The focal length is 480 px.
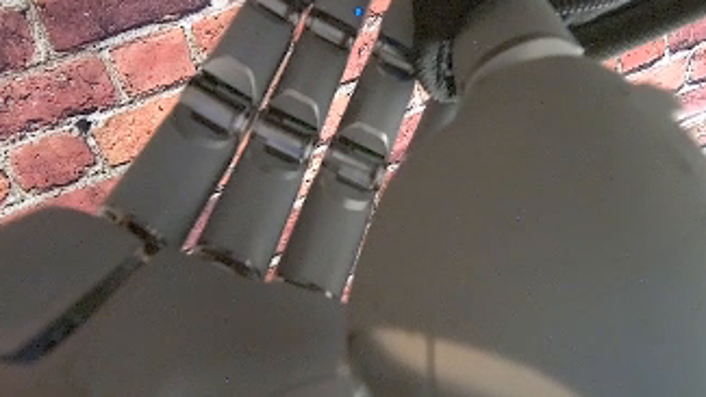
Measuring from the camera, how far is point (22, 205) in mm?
583

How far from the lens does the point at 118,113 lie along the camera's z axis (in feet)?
1.898

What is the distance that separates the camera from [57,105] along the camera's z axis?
0.556 m

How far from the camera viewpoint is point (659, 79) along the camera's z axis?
2.737 ft

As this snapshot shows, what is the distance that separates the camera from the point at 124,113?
580 millimetres

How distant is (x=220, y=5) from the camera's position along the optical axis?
0.570 meters

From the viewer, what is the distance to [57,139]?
569 mm

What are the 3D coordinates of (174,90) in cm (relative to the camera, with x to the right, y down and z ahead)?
(-22.1, -12.5, 58.7)

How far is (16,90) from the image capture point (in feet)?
1.761

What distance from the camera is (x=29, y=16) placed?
516mm
